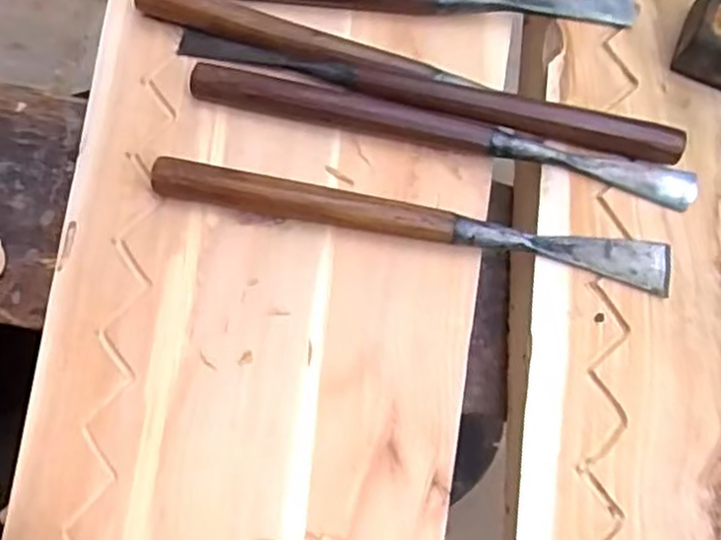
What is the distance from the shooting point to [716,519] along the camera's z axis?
30.5 centimetres

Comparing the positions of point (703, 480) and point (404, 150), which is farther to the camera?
point (404, 150)

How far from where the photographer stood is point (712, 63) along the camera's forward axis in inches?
13.71

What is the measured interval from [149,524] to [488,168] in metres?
0.235

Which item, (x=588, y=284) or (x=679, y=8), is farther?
(x=679, y=8)

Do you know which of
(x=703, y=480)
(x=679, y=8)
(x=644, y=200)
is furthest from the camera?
(x=679, y=8)

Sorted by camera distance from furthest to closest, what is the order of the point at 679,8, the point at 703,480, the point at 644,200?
the point at 679,8 → the point at 644,200 → the point at 703,480

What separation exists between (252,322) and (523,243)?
136 millimetres

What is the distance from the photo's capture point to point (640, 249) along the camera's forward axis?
1.094 ft

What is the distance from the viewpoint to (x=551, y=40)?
376 mm

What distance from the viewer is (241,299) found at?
32.9 cm

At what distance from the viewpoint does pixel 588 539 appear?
302mm

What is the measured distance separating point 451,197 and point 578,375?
0.350 ft

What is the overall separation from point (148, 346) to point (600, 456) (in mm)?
214

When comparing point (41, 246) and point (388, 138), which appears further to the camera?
point (41, 246)

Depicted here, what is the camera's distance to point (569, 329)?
32.6 cm

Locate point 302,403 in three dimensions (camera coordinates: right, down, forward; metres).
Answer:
(-0.027, 0.062, 0.318)

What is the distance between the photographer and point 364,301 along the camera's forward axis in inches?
13.09

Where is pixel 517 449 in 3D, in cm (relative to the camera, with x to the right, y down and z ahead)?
(7.3, 8.3, 31.7)

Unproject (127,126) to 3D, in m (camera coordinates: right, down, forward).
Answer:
(-0.120, -0.074, 0.354)

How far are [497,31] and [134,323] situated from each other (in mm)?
248

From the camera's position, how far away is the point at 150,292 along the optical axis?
331 mm

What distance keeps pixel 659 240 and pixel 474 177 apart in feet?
0.315
